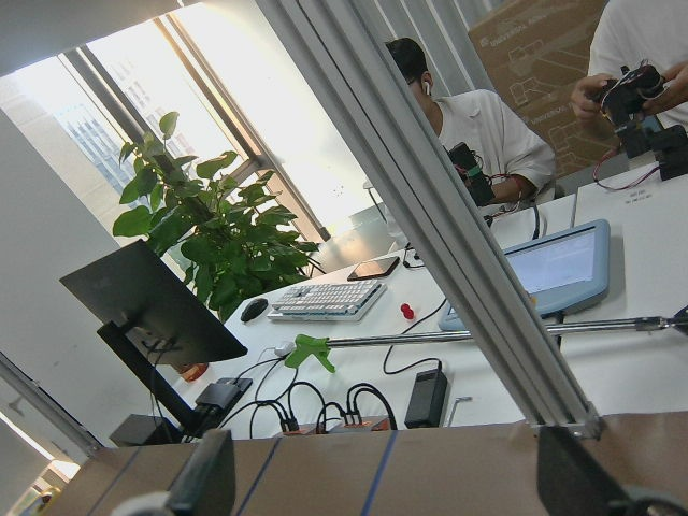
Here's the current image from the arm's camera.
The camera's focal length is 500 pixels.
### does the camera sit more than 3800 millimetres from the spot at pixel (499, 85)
No

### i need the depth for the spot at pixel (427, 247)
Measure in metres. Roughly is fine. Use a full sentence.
Looking through the camera, the spot at pixel (427, 247) is about 0.45 metres away.

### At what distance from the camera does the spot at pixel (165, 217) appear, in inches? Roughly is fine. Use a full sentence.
The spot at pixel (165, 217) lies at roughly 116 inches from the camera.

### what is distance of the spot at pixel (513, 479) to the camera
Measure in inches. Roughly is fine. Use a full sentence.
The spot at pixel (513, 479) appears at a camera distance of 21 inches.

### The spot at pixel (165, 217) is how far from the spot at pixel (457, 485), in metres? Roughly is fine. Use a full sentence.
The estimated distance from the spot at pixel (165, 217) to the spot at pixel (457, 485) is 2.71 metres.

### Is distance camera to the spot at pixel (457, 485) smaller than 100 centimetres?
Yes

